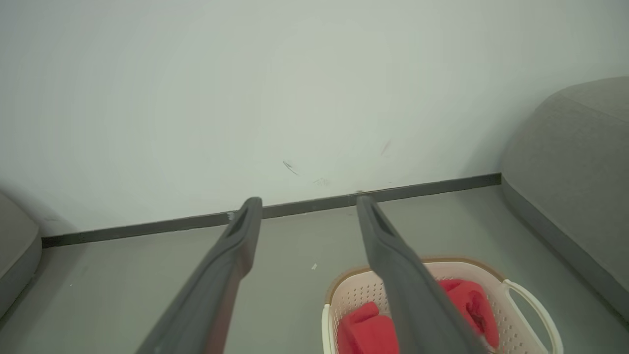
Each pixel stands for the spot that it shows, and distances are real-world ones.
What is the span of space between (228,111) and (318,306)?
460 mm

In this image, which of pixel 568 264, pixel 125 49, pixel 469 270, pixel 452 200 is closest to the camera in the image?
pixel 469 270

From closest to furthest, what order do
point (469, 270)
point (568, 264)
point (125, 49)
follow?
point (469, 270)
point (125, 49)
point (568, 264)

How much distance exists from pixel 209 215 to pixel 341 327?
0.494 m

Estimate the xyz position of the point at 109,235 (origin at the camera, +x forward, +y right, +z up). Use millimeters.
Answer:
(692, -609, -191)

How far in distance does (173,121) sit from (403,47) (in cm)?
52.0

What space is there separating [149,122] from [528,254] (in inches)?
36.14

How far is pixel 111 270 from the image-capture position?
59.4 centimetres

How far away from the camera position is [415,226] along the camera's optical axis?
24.88 inches

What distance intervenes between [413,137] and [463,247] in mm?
292

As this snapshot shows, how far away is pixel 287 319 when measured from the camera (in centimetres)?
47.7

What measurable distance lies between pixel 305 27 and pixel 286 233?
1.607ft

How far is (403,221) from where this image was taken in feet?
2.131

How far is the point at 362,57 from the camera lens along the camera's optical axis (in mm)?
485

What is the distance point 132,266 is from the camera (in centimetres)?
60.0

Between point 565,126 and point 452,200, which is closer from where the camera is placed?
point 565,126

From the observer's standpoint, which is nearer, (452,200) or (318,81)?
(318,81)

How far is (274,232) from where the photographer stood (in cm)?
65.7

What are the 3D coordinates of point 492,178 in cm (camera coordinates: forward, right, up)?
(71.1, 53.5, -2.1)

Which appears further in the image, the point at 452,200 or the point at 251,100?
the point at 452,200

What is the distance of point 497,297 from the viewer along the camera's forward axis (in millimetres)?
362

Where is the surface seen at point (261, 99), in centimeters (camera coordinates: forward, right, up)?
(52.1, -11.5, 15.8)

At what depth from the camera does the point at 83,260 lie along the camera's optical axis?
621 millimetres
